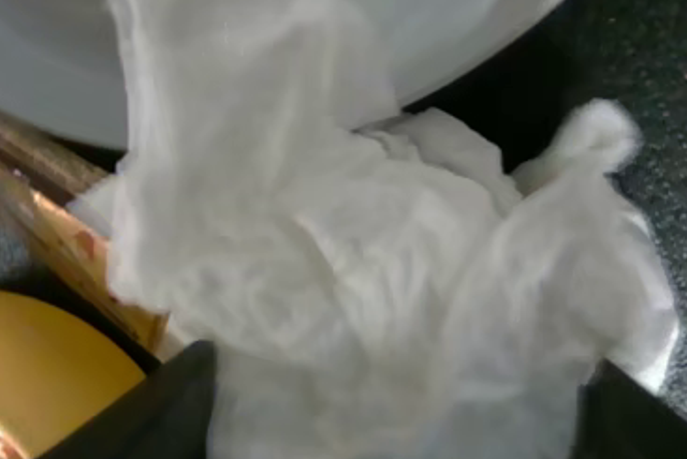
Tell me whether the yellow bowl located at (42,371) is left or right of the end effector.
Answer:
Left
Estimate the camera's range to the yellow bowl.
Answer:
10 cm
